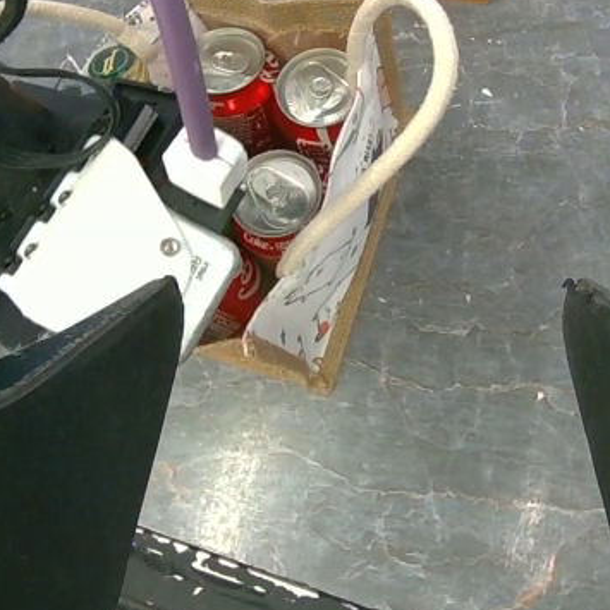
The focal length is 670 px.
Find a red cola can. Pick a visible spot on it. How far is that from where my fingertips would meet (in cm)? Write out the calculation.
Where the fingertips would meet: pixel (369, 301), depth ≈ 14.9 cm
Red cola can: pixel (315, 95), depth ≈ 39.7 cm
Ahead = object depth − fingertip depth = 39.7 − 14.9 = 24.8 cm
Right of the fingertips ≈ -3.5 cm
Down from the fingertips ≈ -9.4 cm
Distance = √(ahead² + right² + down²) = √(24.8² + (-3.5)² + (-9.4)²) = 26.8 cm
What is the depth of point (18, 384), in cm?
8.8
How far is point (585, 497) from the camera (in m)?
0.410
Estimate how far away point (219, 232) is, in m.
0.202
